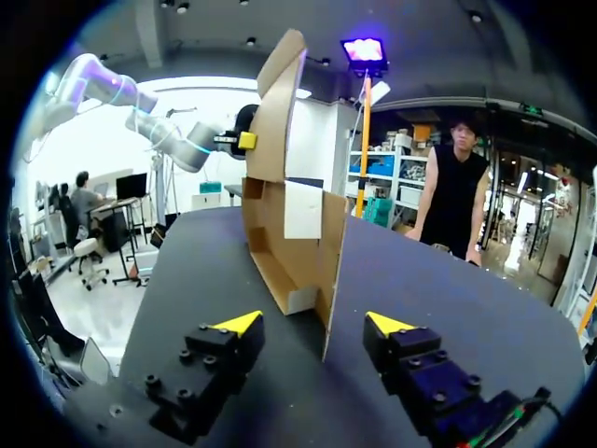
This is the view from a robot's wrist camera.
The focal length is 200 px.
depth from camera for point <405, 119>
295.0 centimeters
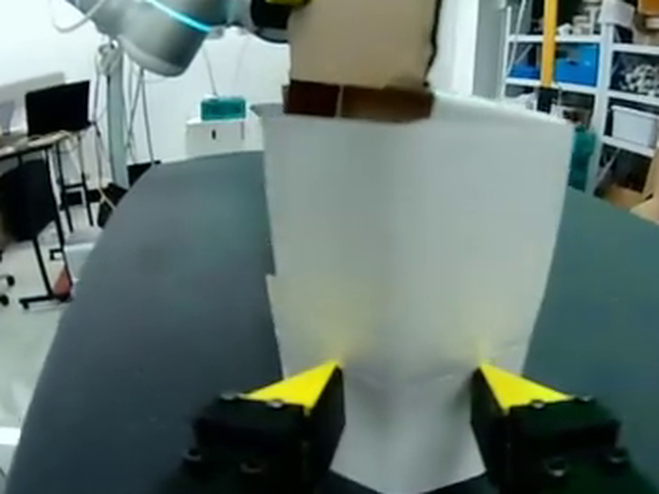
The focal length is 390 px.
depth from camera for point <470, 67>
314.8 centimeters
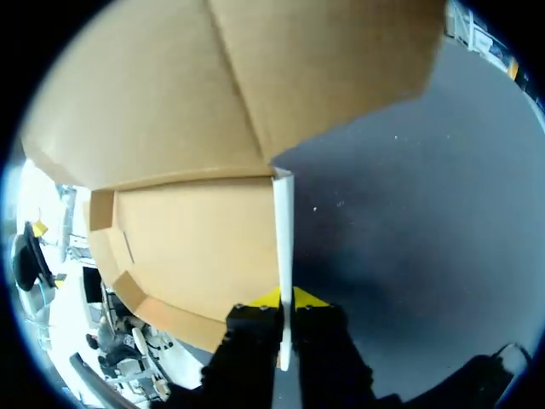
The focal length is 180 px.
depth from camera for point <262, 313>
7.3 centimeters
